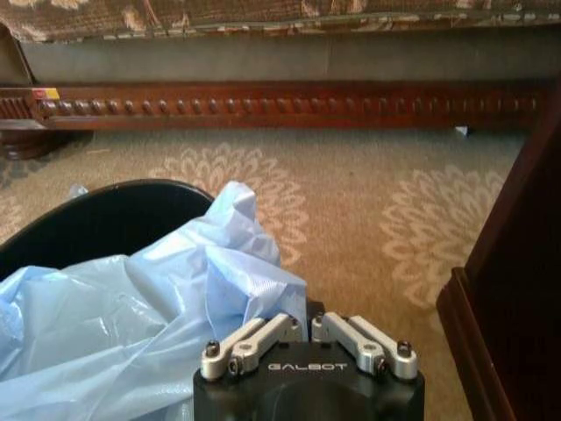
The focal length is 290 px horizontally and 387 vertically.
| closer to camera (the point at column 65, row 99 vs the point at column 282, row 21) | the point at column 282, row 21 |
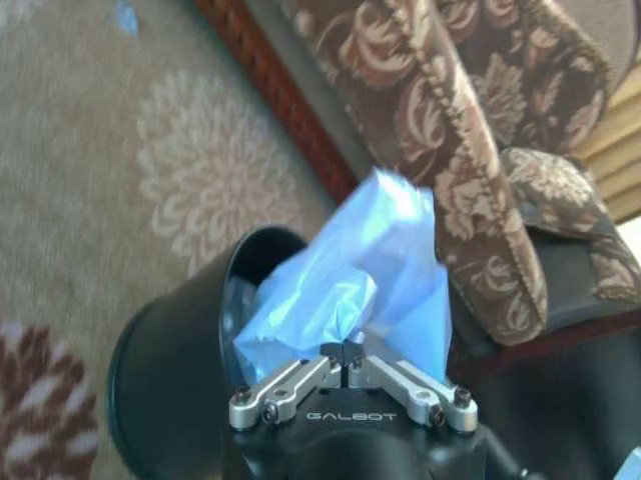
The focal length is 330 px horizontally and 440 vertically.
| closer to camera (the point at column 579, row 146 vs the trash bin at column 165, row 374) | the trash bin at column 165, row 374 |
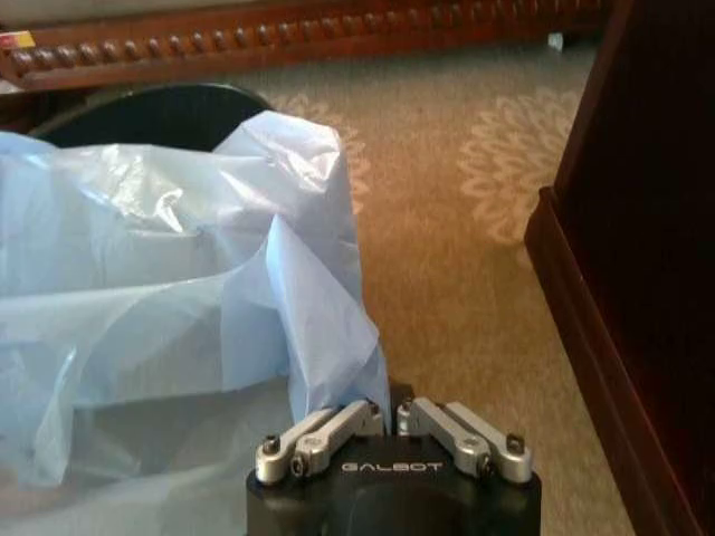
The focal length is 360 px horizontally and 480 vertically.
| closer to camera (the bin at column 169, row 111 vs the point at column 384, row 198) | the bin at column 169, row 111 |
